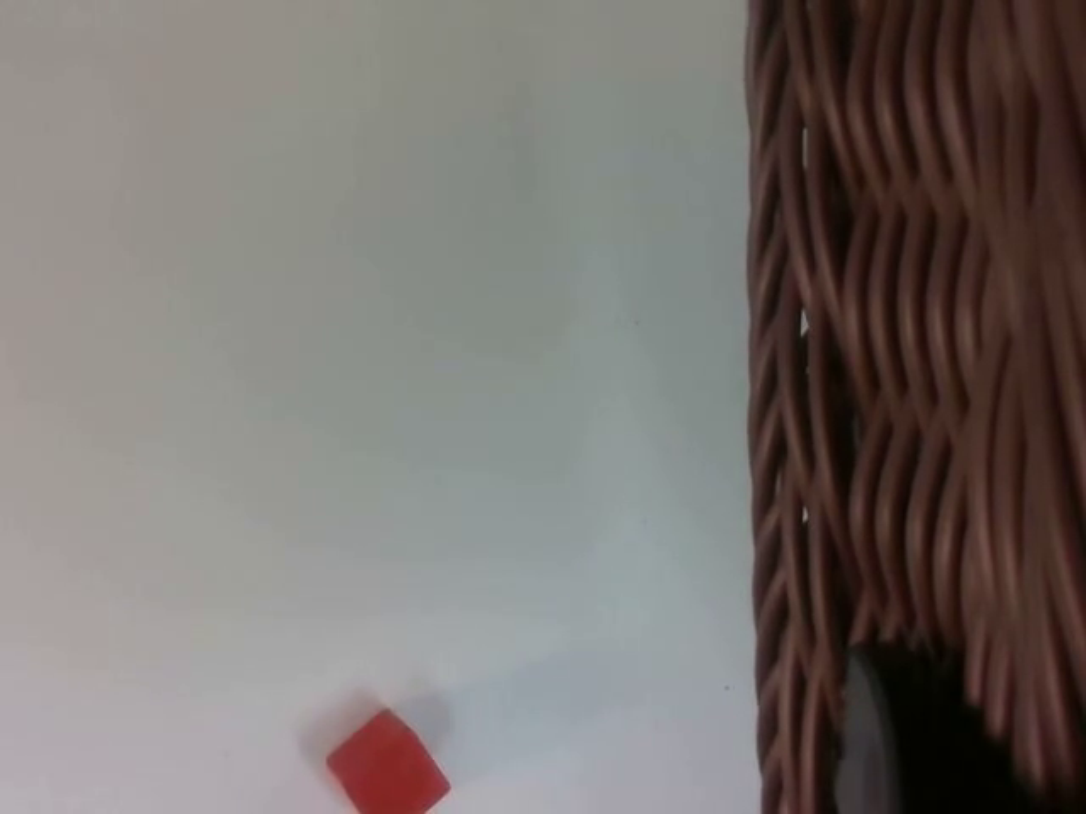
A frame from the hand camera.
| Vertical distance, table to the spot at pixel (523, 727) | 0.0 inches. |
